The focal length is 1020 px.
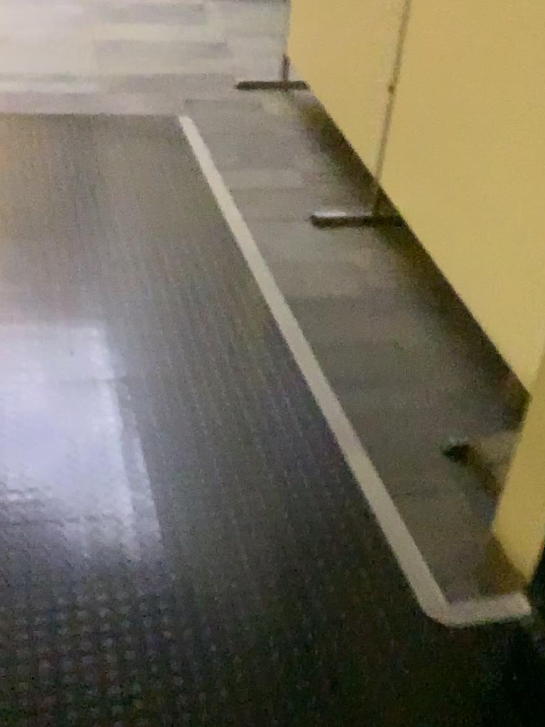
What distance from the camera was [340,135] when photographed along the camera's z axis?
3.89 m

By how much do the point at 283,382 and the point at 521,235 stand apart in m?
0.68

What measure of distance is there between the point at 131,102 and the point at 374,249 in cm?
134

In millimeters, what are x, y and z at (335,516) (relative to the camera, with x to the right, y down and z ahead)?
(126, 303, 2005)

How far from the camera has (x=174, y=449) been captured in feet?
7.07

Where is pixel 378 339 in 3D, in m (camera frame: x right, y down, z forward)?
(0.30, -0.07, 2.89)

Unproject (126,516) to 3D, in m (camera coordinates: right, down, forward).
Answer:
(-0.28, 0.30, 1.96)

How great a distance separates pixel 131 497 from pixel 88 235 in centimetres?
124

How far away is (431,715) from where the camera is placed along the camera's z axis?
1.60m

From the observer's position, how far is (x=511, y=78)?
2.51m

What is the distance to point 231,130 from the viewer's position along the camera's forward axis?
13.2 feet

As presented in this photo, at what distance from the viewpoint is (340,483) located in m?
2.10

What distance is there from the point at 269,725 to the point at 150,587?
1.19 ft

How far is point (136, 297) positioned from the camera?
272 cm

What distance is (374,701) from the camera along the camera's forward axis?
63.5 inches

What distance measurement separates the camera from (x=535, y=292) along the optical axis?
240cm
